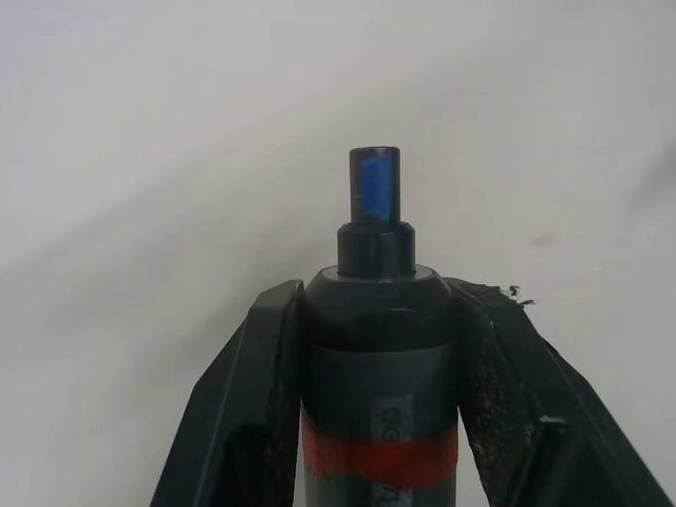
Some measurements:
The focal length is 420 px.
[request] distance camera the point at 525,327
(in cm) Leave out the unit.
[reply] 6.9
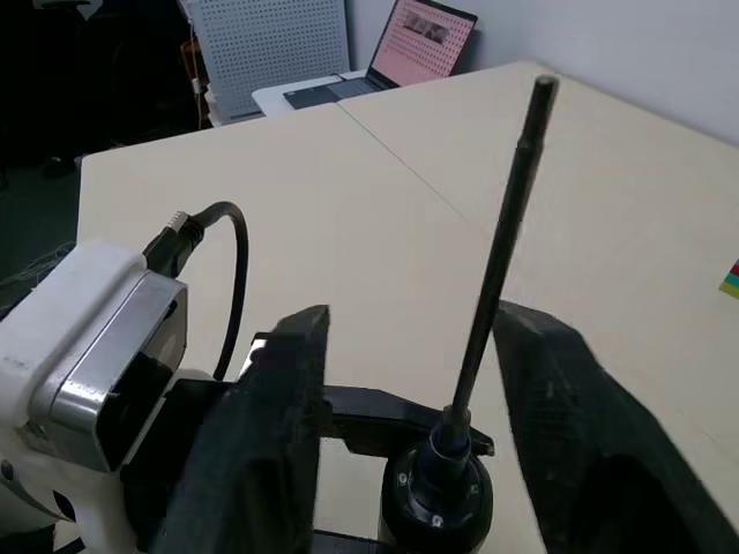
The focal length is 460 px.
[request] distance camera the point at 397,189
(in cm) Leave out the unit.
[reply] 52.9
